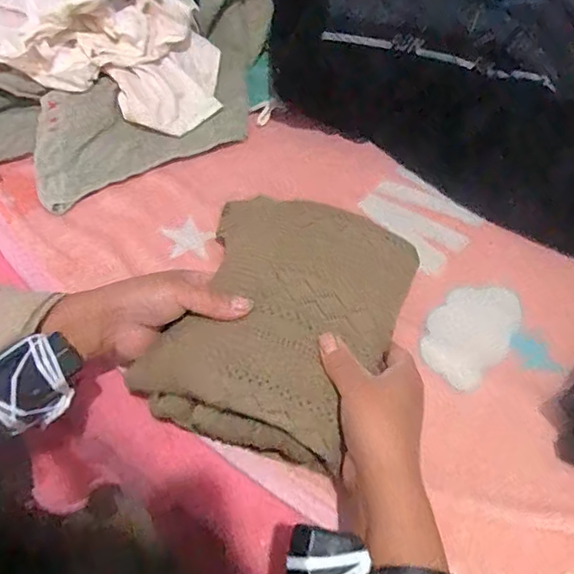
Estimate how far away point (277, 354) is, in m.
0.417
